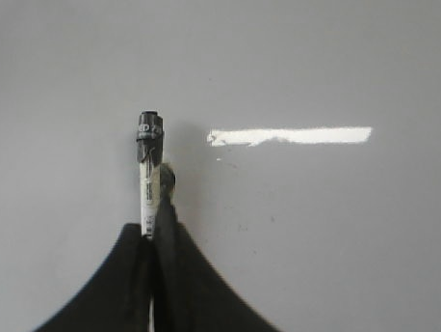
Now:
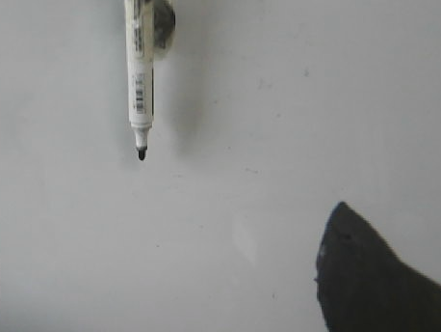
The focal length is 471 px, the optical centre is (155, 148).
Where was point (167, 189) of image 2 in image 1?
hidden
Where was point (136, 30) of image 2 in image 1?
[147, 185]
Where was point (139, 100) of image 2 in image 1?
[148, 236]
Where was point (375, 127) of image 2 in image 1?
[330, 261]
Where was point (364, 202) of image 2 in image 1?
[333, 327]
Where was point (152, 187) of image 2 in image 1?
hidden
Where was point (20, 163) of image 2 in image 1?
[52, 292]
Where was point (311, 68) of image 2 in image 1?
[275, 214]
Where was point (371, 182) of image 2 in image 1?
[335, 309]
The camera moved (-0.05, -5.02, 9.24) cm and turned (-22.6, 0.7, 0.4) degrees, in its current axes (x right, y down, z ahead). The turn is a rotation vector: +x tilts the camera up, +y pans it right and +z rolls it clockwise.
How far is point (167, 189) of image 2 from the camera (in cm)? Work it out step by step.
In image 1: hidden, so can't triangulate
Depth ≈ 31.6 cm
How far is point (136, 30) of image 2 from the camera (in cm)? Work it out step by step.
In image 1: (147, 185)
Lens distortion: small
Corrected for the turn = (147, 185) rotated by (22.6, -0.7, -0.4) degrees = (140, -6)
Disparity in y = -6 - 30 = -36 px
Pixels from centre = -6 - 148 = -154 px
Depth = (focal length × move down - pixels from centre × move ahead) / disparity = (471 × (-5.02) - (-154) × 9.24) / (-36) = (-2364.42 - (-1422.96)) / (-36) = -941.46 / (-36) = 26.2 cm
